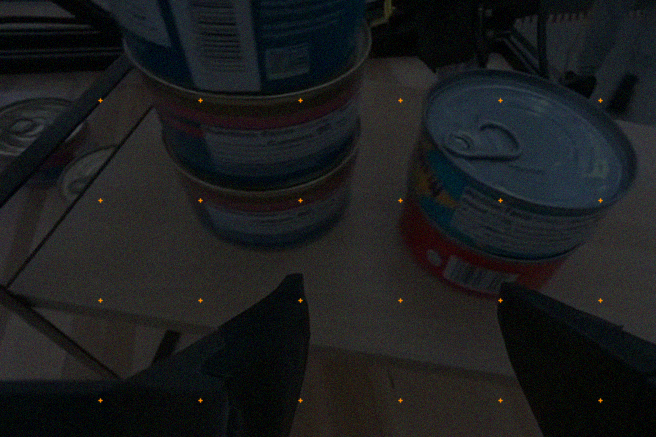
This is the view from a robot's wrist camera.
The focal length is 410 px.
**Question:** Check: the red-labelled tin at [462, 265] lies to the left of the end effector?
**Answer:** no

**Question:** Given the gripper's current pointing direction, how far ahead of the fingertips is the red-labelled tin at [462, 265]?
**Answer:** 1.9 in

